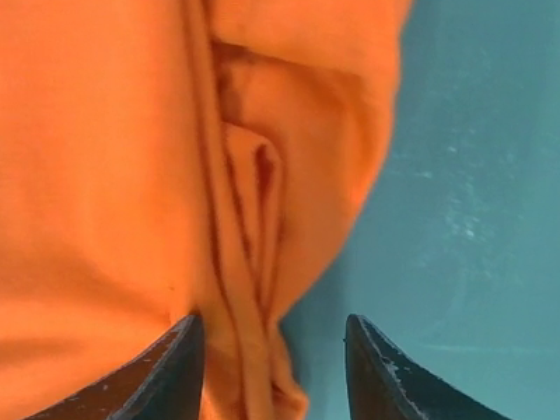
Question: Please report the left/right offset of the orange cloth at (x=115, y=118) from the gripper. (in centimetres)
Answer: I'd say 3.7 cm to the left.

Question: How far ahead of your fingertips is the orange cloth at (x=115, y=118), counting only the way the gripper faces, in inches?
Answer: Around 1.1 in to go.

